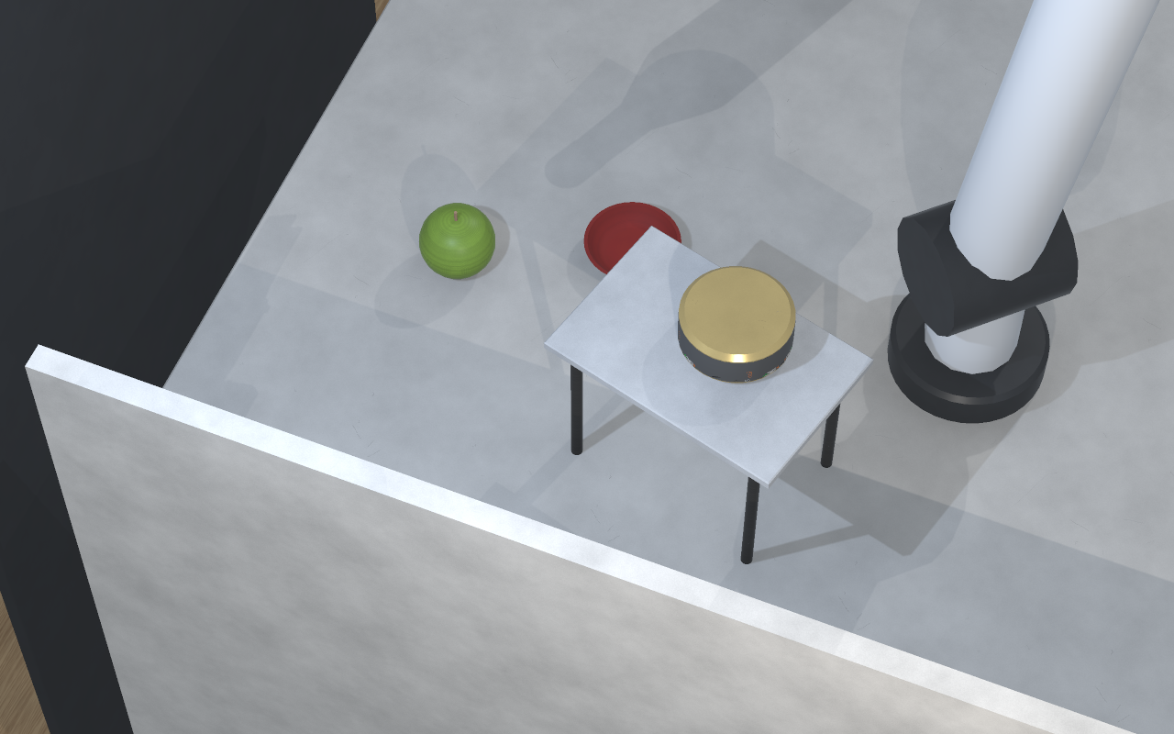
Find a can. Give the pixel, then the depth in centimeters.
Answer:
(736, 324), 205.4 centimeters

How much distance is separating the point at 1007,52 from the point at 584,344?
0.558 meters

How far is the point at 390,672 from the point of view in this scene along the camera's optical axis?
85.44 inches

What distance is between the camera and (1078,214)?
91.95 inches

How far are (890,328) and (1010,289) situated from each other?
0.187 meters

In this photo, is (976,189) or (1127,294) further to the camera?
(1127,294)

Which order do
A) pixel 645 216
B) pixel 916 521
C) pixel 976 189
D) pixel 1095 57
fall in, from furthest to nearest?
pixel 645 216 > pixel 916 521 > pixel 976 189 > pixel 1095 57

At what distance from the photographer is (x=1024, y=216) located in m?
2.004

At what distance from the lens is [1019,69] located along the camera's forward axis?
1872 millimetres

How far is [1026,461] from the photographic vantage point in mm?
2204

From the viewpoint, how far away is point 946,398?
7.213ft

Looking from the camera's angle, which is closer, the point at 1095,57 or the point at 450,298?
the point at 1095,57

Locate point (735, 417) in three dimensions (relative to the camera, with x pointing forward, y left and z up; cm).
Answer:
(205.1, -10.7, -3.7)

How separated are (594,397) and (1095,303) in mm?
412

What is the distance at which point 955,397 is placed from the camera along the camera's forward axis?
2197 millimetres

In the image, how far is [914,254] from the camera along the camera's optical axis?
6.999 ft

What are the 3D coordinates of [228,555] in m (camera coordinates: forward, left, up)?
(2.116, 0.266, -0.140)

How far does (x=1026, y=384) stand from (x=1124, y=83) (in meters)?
0.348
